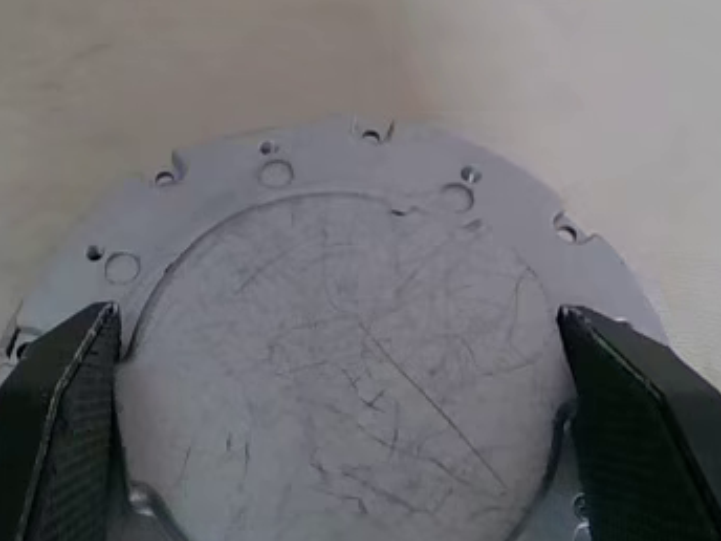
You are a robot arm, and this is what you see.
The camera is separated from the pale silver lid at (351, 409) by 9.4 centimeters.
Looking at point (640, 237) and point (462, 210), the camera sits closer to point (462, 210).
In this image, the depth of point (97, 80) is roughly 14.9 centimeters.
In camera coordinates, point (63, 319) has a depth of 9.9 centimeters.
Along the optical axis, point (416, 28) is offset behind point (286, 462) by 7.6 centimeters.
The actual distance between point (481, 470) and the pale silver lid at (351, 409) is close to 1.5 centimeters.
